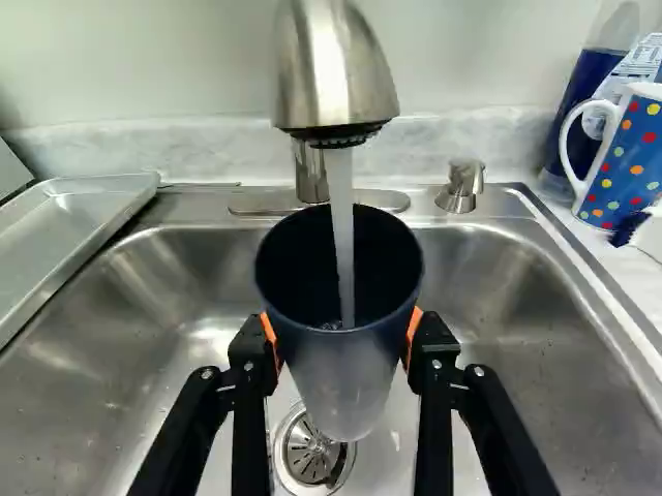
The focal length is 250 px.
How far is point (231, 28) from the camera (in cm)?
30.9
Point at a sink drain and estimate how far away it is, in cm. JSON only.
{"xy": [313, 464], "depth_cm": 32.2}
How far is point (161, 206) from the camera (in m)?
0.37
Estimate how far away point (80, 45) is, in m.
0.32
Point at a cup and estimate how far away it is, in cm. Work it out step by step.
Position in the image: (622, 183)
Edge pixels: (610, 102), (610, 229)
Size in pixels = 229 - 102 = 127 px
Actual size ≈ 13.9 cm
Depth = focal length × actual size / size in pixels = 250 × 13.9 / 127 = 27.4 cm
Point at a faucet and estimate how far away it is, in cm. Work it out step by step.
Position in the image: (456, 196)
Edge pixels: (449, 180), (481, 193)
Size in pixels = √((481 - 449)² + (193 - 180)²) = 35 px
Actual size ≈ 4.2 cm
Depth = focal length × actual size / size in pixels = 250 × 4.2 / 35 = 30.0 cm
